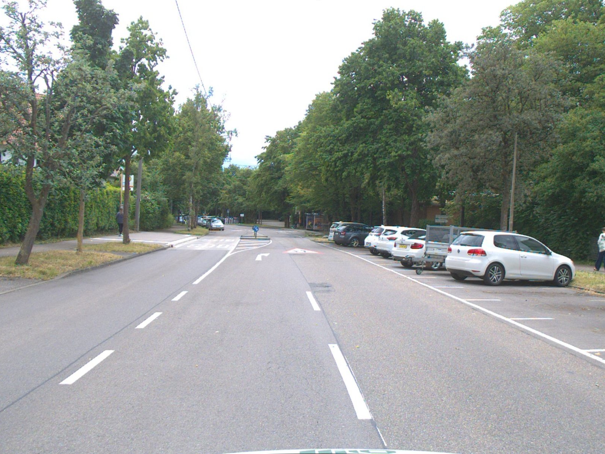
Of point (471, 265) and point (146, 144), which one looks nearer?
point (471, 265)

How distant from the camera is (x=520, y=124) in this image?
82.5ft

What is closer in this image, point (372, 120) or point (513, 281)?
point (513, 281)

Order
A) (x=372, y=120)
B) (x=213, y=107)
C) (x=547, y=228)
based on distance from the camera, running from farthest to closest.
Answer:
(x=213, y=107) > (x=372, y=120) > (x=547, y=228)

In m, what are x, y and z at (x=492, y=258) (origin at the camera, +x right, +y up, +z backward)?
(5.33, -0.85, -17.02)

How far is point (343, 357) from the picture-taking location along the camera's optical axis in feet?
23.1

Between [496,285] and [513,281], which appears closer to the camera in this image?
[496,285]

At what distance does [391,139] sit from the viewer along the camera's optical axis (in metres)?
36.5

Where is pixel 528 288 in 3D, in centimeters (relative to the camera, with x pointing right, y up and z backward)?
(614, -159, -1648)

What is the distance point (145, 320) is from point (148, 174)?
2190 inches

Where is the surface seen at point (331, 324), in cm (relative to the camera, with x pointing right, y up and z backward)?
(44, -143, -947)

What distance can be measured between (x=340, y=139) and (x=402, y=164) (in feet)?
26.1

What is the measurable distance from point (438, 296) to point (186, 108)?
52340 millimetres

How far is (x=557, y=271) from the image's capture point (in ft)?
57.0

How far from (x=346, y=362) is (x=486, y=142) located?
63.6ft

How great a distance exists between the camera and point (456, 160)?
25.5m

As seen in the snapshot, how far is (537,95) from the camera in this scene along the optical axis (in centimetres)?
2561

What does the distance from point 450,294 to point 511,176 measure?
13.4m

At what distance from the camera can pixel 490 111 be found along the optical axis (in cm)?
2497

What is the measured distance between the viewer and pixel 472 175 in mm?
25612

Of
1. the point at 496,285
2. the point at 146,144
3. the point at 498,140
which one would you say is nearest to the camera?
the point at 496,285

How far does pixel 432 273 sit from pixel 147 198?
36.6m

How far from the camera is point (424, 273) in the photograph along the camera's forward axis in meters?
20.2
